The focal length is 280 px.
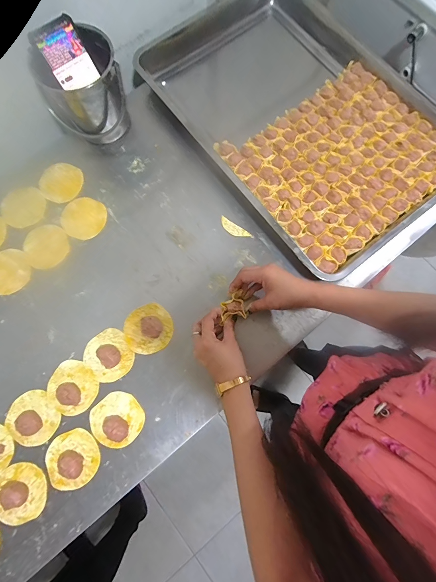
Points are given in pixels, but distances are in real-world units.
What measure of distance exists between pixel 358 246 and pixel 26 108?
0.671 m

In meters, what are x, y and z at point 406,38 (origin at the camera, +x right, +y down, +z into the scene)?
(0.390, -0.522, 0.588)

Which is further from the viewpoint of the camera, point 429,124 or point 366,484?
point 429,124

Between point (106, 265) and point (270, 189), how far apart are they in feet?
1.065

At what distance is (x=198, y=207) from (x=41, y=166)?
362mm

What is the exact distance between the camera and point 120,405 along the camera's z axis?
0.462 meters

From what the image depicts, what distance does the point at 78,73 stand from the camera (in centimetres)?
49.1

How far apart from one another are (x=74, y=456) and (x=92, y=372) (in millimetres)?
124

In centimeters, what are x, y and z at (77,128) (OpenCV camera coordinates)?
(-26.3, -30.4, 53.3)

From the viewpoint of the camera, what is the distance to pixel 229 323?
0.458 metres

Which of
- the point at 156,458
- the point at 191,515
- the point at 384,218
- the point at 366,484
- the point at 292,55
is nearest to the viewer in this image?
the point at 366,484

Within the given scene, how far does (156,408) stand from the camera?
18.18 inches

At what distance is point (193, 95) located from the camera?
0.670 m

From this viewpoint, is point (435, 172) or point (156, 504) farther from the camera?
point (156, 504)

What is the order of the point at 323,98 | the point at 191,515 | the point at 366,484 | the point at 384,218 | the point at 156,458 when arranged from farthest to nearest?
1. the point at 191,515
2. the point at 323,98
3. the point at 384,218
4. the point at 156,458
5. the point at 366,484

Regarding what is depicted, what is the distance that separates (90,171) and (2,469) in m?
0.527

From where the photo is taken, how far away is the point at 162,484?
1117 mm

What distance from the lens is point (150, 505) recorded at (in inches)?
43.17

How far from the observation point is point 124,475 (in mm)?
445

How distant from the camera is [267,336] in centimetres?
48.9

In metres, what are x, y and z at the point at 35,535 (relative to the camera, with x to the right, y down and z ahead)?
(-0.271, 0.363, 0.423)

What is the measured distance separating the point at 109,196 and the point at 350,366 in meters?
0.501

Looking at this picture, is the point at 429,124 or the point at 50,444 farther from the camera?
the point at 429,124
